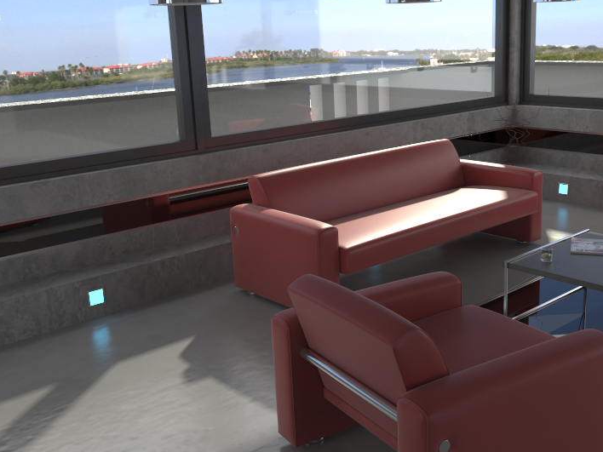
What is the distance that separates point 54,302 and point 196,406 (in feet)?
5.42

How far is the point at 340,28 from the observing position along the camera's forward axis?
7.02m

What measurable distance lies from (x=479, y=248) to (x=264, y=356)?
8.82ft

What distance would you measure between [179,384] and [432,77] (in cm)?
483

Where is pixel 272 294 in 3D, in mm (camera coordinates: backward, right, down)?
(-5404, -201, 490)

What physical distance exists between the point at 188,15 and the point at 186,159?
1119 millimetres

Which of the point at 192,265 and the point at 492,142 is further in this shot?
the point at 492,142

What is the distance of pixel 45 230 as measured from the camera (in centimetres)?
543

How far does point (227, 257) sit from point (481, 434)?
364 cm

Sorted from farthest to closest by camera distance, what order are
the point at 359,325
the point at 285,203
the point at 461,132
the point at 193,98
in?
the point at 461,132, the point at 193,98, the point at 285,203, the point at 359,325

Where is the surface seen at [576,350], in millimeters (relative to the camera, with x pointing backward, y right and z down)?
(-2925, 1083, 491)

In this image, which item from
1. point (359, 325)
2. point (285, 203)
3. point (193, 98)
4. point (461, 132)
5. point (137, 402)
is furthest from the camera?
point (461, 132)

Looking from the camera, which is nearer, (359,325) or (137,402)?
(359,325)

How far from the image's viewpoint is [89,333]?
5.17 metres

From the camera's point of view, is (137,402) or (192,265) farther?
(192,265)

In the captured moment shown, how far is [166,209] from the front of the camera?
6.01 meters

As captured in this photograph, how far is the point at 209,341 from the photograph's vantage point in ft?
16.1

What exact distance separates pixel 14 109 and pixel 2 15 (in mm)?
621

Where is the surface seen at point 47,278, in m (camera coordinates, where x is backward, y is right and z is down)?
(-5.39, -1.76, 0.37)

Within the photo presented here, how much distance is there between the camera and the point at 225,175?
20.7 feet

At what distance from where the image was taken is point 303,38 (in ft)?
22.2

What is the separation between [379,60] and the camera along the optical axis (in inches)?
292

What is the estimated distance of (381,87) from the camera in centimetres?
749
